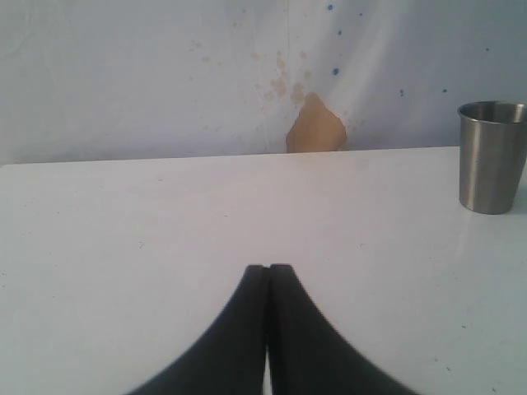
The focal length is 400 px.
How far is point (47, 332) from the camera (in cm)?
36.6
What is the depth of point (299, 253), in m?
0.449
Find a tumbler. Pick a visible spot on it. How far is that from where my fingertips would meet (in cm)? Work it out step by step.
Where the fingertips would meet: pixel (268, 287), depth ~ 12.0 cm
Tumbler: pixel (491, 155), depth ~ 46.4 cm
Forward = object depth - fingertip depth = 46.4 - 12.0 = 34.4 cm
Right of the fingertips ~ 25.7 cm
Down from the fingertips ~ -5.9 cm
Total distance = sqrt(forward**2 + right**2 + down**2) = sqrt(34.4**2 + 25.7**2 + (-5.9)**2) = 43.3 cm
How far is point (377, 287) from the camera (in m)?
0.390
